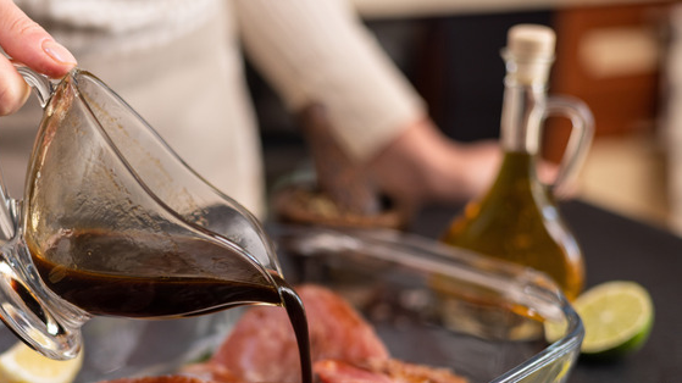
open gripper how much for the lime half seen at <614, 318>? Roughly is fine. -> 5 centimeters
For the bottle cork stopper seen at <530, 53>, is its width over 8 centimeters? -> no
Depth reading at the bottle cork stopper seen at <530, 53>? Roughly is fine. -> 87 centimeters
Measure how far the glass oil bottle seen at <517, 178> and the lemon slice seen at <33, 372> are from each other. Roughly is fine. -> 36 centimeters
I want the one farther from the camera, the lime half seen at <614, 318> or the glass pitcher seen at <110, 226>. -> the lime half
